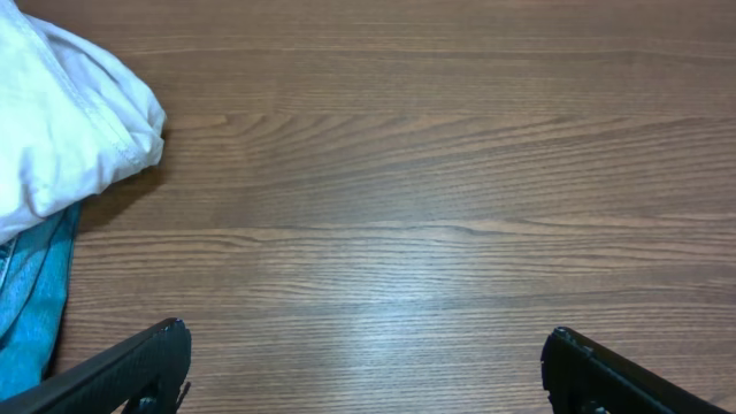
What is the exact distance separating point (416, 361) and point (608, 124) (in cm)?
33.7

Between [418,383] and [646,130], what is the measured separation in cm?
37.7

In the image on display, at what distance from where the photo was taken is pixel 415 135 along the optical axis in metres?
0.387

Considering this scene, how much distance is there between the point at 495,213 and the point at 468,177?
0.044m

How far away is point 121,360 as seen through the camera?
7.0 cm

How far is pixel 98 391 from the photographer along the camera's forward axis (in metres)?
0.064

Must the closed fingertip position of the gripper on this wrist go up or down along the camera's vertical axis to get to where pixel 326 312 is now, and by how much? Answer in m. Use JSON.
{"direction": "down", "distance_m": 0.053}

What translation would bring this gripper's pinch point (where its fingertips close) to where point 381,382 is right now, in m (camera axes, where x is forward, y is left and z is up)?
(0.200, -0.010, -0.104)

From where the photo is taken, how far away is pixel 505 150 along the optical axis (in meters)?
0.390

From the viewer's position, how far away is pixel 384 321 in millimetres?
313

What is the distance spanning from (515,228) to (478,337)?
0.110m

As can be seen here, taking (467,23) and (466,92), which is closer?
(466,92)

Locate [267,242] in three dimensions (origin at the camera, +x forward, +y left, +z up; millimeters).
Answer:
(330, 90, -30)

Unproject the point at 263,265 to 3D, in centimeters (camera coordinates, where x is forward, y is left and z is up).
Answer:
(32.2, 9.1, -4.9)

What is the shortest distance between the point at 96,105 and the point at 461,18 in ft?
1.313

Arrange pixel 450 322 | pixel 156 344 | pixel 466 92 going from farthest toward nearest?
1. pixel 466 92
2. pixel 450 322
3. pixel 156 344

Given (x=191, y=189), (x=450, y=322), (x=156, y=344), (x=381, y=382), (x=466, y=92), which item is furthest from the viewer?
(x=466, y=92)

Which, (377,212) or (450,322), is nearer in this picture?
(450,322)

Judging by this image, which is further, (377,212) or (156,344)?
(377,212)

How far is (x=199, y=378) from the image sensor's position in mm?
284

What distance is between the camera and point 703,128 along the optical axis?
42.7 centimetres

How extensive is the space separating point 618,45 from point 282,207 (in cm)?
46.1

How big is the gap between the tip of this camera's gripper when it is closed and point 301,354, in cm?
22.5

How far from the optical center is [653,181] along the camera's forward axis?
1.287 feet

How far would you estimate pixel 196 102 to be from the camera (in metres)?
0.380

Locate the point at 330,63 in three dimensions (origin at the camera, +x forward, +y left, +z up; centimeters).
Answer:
(41.4, 4.3, 16.0)

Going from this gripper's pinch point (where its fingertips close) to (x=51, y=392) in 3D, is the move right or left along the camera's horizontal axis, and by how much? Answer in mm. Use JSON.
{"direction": "left", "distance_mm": 49}
